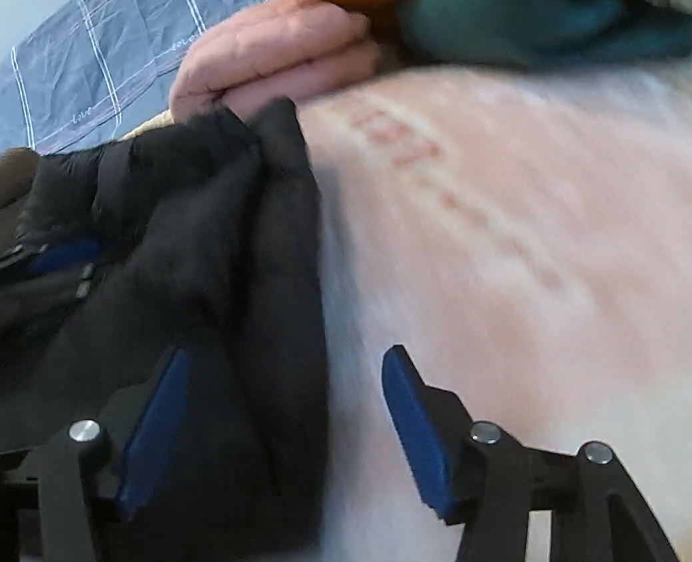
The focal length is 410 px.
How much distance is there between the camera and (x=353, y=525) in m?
0.139

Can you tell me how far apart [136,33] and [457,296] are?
3.784ft

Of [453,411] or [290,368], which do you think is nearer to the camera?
[453,411]

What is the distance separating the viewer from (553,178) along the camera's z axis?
0.642ft

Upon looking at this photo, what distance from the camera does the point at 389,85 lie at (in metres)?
0.330

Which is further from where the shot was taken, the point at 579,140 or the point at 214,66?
the point at 214,66

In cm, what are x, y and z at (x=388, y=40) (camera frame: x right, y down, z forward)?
(5.7, -26.6, 40.4)

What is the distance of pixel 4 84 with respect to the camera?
87.2 centimetres

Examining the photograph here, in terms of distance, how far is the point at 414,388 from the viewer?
100 millimetres

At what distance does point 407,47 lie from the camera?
0.388 metres

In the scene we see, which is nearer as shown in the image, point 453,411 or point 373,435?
point 453,411

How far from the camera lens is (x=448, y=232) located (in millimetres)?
196

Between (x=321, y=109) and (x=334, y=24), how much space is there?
0.098 metres

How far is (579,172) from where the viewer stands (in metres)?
0.194

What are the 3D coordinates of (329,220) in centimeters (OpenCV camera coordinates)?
(-1.0, -3.6, 24.2)

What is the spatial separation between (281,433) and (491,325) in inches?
3.65

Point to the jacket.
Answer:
(230, 278)

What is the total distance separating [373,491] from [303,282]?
0.094 meters

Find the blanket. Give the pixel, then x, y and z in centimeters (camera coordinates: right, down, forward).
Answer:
(549, 238), at (9.7, -1.8, 17.6)
